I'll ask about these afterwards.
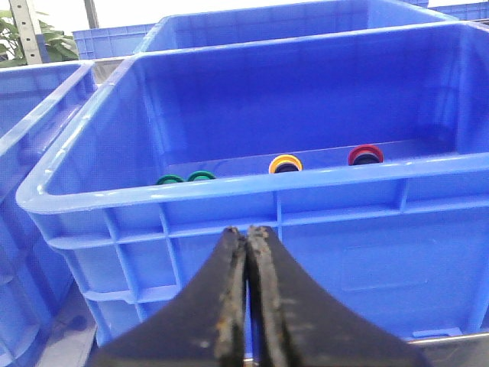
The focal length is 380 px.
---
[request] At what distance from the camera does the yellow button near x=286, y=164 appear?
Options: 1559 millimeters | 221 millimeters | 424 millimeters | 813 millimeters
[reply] 424 millimeters
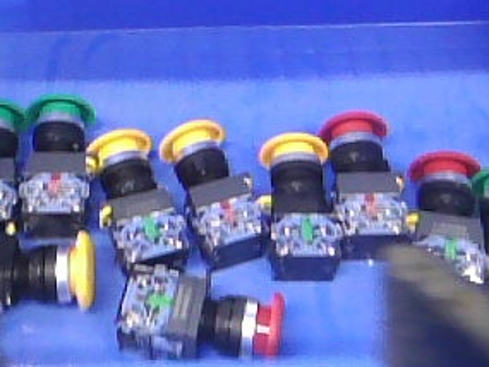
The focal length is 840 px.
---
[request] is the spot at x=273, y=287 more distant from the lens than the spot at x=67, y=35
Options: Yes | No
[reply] No
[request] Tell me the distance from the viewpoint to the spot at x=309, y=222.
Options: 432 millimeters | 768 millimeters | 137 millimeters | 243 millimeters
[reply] 432 millimeters
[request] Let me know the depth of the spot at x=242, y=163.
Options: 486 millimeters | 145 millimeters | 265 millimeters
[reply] 486 millimeters
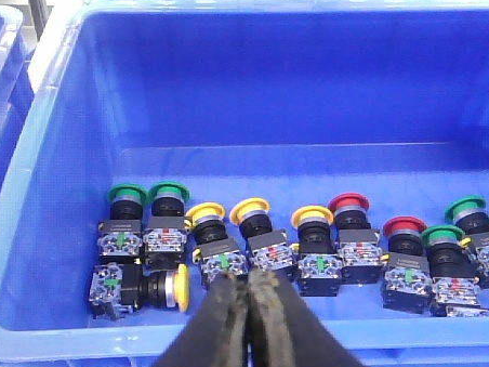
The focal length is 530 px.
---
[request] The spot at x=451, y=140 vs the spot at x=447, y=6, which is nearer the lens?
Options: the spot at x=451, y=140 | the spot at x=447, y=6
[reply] the spot at x=447, y=6
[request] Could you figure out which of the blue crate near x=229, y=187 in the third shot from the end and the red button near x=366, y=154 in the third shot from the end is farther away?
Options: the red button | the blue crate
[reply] the red button
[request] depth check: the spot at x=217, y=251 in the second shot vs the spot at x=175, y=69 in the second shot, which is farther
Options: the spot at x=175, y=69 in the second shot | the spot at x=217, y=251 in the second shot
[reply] the spot at x=175, y=69 in the second shot
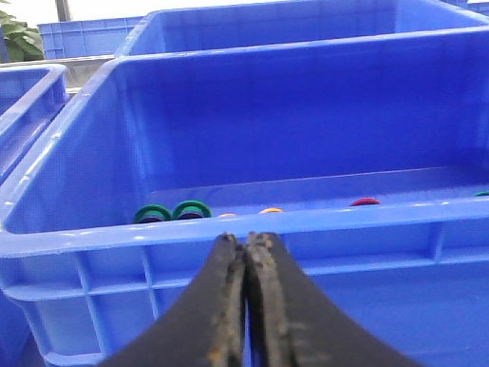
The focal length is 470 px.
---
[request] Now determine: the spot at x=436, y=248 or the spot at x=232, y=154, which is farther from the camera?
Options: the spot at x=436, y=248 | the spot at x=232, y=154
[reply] the spot at x=232, y=154
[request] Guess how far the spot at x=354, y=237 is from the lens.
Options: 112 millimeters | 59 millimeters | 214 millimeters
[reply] 214 millimeters
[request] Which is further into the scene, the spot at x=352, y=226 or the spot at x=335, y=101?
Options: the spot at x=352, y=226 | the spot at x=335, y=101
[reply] the spot at x=335, y=101
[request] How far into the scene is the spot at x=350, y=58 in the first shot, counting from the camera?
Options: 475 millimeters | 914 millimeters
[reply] 475 millimeters
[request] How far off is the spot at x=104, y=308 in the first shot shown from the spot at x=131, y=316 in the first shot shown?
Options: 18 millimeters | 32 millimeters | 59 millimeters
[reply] 18 millimeters
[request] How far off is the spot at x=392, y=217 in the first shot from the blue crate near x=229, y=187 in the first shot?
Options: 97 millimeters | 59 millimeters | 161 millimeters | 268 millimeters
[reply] 97 millimeters
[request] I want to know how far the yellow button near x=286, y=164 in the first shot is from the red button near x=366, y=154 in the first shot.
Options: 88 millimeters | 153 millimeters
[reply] 88 millimeters
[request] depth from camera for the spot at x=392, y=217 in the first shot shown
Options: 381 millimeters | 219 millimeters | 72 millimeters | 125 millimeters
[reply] 219 millimeters
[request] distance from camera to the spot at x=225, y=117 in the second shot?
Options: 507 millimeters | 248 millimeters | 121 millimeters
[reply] 507 millimeters
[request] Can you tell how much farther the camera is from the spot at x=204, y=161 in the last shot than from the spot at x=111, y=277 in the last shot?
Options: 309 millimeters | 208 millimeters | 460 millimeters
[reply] 309 millimeters
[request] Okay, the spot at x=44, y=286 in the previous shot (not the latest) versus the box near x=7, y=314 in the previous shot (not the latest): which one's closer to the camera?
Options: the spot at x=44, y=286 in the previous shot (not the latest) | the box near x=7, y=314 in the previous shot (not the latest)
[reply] the box near x=7, y=314 in the previous shot (not the latest)
